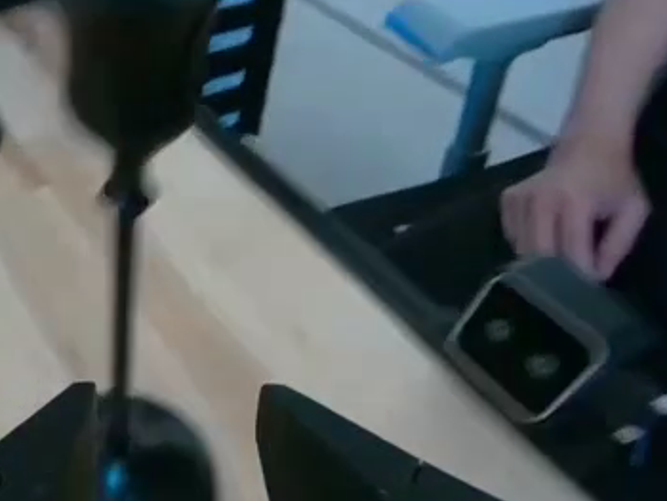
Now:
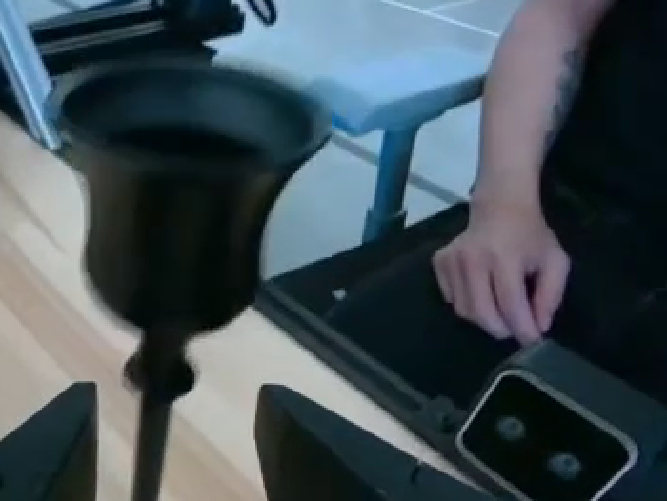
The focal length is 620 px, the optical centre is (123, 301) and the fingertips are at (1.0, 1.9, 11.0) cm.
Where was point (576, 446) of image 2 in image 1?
[552, 348]
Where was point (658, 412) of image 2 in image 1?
[633, 318]
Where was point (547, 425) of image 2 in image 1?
[529, 328]
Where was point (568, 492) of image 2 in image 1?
[541, 388]
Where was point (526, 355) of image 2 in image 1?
[522, 263]
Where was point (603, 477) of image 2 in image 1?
[572, 375]
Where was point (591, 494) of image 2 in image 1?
[560, 390]
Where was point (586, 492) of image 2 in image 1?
[556, 388]
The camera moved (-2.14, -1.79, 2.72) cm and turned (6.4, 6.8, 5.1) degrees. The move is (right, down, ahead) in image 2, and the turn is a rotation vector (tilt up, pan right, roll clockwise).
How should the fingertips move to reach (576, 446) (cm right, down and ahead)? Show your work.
In image 1: (552, 348)
Lens distortion: small
Without the rotation = (552, 348) rotated by (-6.4, -6.8, -5.1) degrees = (460, 380)
Parallax in x = 460 - 576 = -116 px
Pixels from centre = 460 - 123 = 337 px
Depth = (focal length · move right - pixels from centre · move ahead) / parallax = (620 · (-2.14) - 337 · 2.72) / (-116) = (-1326.8 - 916.64) / (-116) = -2243.44 / (-116) = 19.3 cm
Right of the camera ≈ 14.3 cm
Down from the camera ≈ 4.6 cm
Offset = (right, down, depth) - fingertips = (14.3, 4.6, 19.3) - (1.0, 1.9, 11.0) = (13.3, 2.7, 8.3) cm
Would the fingertips close on that exact spot? no
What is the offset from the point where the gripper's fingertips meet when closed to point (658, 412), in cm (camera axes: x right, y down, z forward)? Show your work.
In image 1: (633, 318)
Lens distortion: small
Without the rotation = (633, 318) rotated by (-6.4, -6.8, -5.1) degrees = (525, 344)
Parallax in x = 525 - 658 = -133 px
Pixels from centre = 525 - 123 = 402 px
Depth = (focal length · move right - pixels from centre · move ahead) / parallax = (620 · (-2.14) - 402 · 2.72) / (-133) = (-1326.8 - 1093.44) / (-133) = -2420.24 / (-133) = 18.2 cm
Right of the camera ≈ 16.0 cm
Down from the camera ≈ 3.3 cm
Offset = (right, down, depth) - fingertips = (16.0, 3.3, 18.2) - (1.0, 1.9, 11.0) = (15.0, 1.4, 7.2) cm
Would the fingertips close on that exact spot? no
